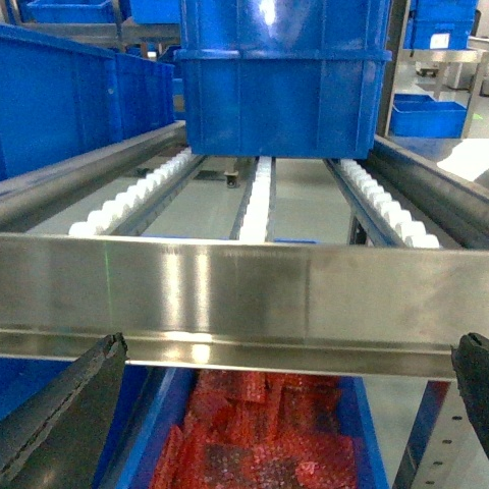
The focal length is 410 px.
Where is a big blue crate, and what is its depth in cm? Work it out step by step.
Pixel: (285, 75)
Edges: (184, 78), (382, 78)
Size in the image = 382 - 184 = 198 px
Physical size: about 32.4 cm
Depth = focal length * physical size / size in the image = 410 * 32.4 / 198 = 67.1 cm
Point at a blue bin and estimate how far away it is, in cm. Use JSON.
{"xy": [138, 464], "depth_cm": 57.2}
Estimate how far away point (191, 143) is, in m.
0.735
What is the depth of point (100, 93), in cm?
69.6
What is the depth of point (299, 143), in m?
0.714
